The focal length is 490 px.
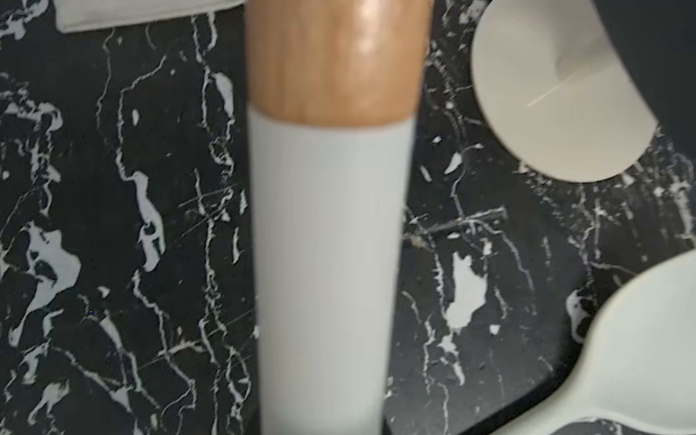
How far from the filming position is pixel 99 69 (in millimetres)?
268

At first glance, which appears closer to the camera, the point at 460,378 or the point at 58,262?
the point at 58,262

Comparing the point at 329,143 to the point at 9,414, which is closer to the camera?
the point at 329,143

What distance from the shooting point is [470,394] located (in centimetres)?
30.3

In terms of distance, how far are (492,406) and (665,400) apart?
100mm

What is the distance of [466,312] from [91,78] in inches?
10.10

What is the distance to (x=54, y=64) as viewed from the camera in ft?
0.862

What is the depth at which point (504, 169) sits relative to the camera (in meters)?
0.321

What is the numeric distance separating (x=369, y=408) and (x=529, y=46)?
1.053 feet

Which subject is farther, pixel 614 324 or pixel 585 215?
pixel 585 215

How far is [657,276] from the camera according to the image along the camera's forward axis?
312 mm

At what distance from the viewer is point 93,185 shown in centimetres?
26.4

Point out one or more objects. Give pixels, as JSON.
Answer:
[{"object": "spatula", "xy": [318, 255]}]

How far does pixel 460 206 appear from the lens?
0.312 meters

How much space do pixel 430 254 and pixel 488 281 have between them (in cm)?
3.9

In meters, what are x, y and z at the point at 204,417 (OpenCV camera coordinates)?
(-0.077, 0.097, 0.268)

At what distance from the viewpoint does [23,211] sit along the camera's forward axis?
25.5 cm

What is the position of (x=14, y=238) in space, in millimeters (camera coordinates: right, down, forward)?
(-179, 10, 253)
